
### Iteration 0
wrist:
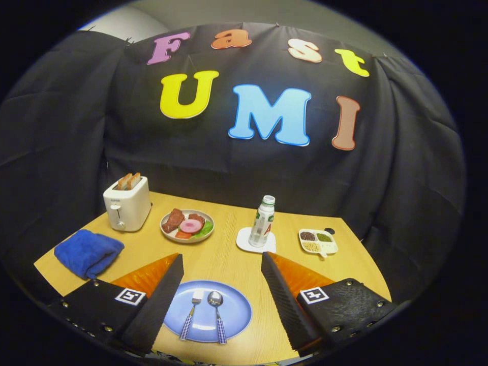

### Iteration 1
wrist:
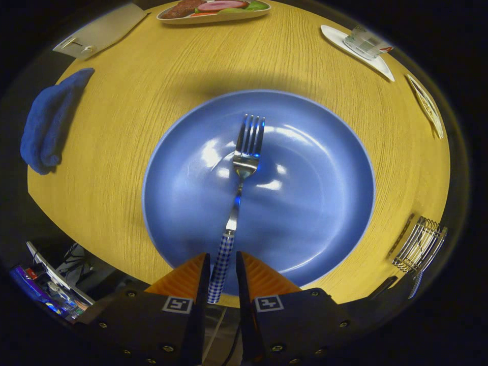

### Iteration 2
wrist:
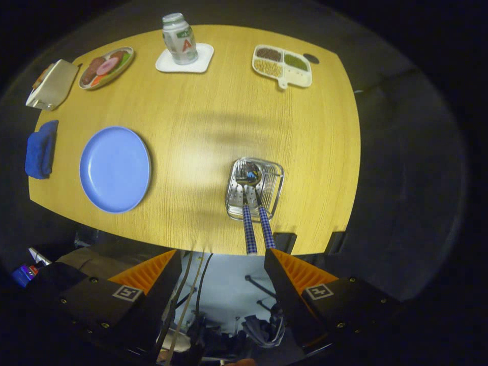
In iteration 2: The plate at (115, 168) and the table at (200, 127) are 22 cm apart.
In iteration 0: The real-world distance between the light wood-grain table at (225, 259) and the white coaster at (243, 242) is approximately 11 cm.
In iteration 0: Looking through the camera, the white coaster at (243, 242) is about 55 cm away.
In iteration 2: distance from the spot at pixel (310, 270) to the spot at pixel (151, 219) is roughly 34 cm
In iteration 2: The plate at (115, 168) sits 29 cm from the camera.
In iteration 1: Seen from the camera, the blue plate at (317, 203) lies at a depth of 15 cm.
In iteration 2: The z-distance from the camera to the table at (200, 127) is 32 cm.
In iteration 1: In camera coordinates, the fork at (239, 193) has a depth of 14 cm.
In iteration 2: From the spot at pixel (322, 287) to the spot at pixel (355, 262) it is 44 cm.
